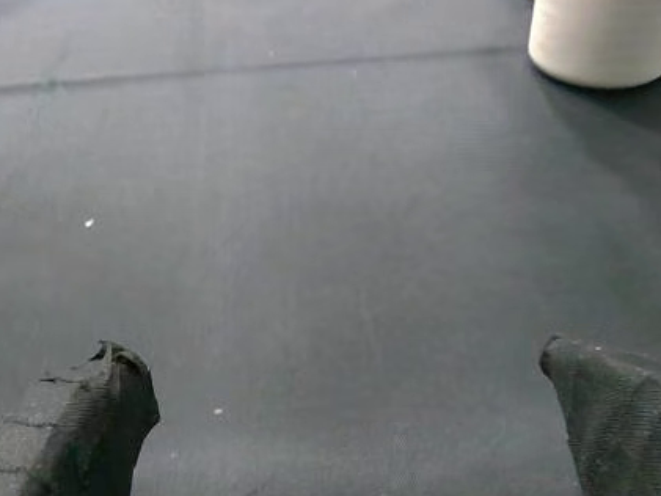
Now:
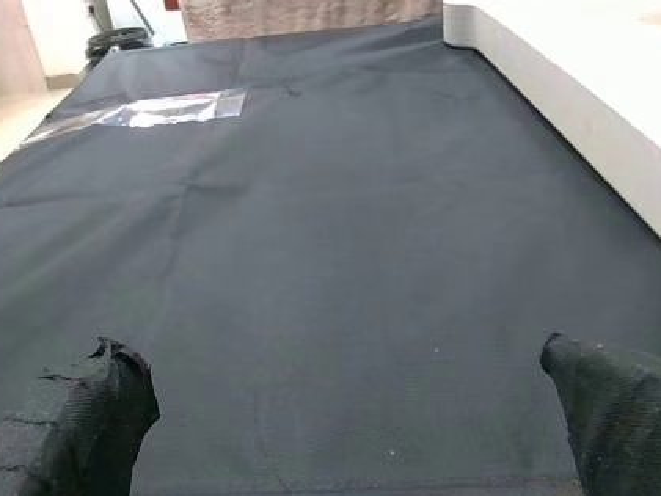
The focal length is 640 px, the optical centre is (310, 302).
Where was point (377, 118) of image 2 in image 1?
out of view
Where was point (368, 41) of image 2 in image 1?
out of view
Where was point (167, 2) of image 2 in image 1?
out of view
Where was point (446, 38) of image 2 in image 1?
out of view
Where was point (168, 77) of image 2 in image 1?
out of view
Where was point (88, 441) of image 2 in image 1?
on the gripper
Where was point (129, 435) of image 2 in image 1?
on the gripper
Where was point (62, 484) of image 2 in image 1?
on the gripper
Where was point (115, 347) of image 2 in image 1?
on the gripper
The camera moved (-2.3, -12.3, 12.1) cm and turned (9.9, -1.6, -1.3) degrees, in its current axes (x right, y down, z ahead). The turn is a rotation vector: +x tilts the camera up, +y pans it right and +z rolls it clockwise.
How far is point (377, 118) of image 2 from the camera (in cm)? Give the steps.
In image 1: out of view, so can't triangulate
Estimated depth ~ 41.1 cm
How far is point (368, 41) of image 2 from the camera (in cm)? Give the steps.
In image 1: out of view, so can't triangulate
Estimated depth ~ 58.7 cm
